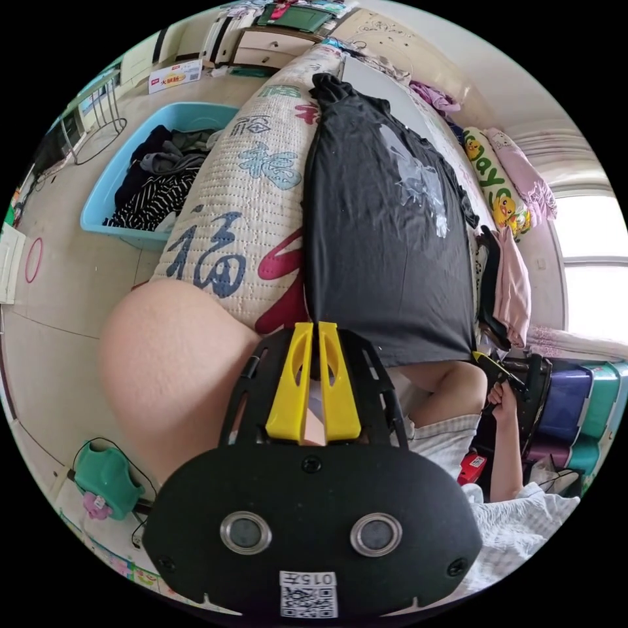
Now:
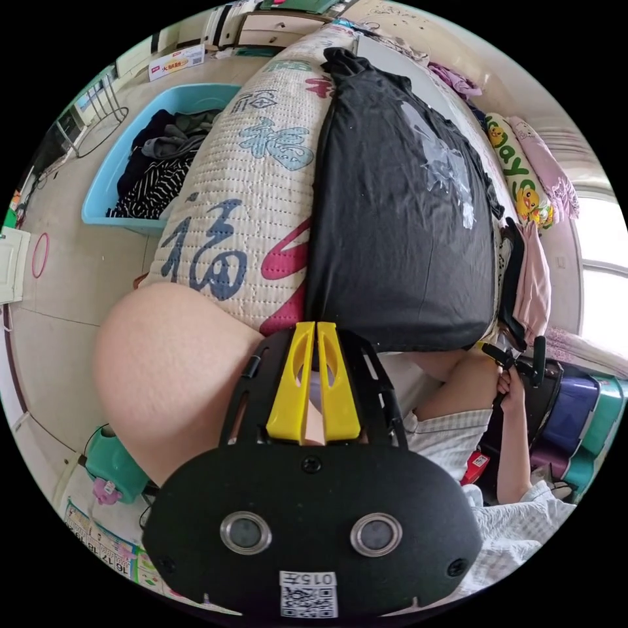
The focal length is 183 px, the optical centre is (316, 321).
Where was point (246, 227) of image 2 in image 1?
[246, 236]
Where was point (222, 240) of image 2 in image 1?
[225, 245]
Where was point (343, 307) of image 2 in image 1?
[329, 306]
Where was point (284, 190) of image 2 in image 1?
[277, 206]
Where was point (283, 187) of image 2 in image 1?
[276, 203]
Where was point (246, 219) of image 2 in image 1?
[245, 228]
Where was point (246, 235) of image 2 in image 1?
[245, 242]
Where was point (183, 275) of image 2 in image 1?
[188, 275]
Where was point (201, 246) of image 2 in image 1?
[206, 250]
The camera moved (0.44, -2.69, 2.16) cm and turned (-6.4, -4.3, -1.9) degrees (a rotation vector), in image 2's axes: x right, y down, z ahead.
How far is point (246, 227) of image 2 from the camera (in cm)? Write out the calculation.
In image 1: (246, 236)
Lens distortion: too large to triangulate
Depth ≈ 14.3 cm
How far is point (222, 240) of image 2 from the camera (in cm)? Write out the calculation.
In image 1: (225, 245)
Lens distortion: too large to triangulate
Depth ≈ 13.9 cm
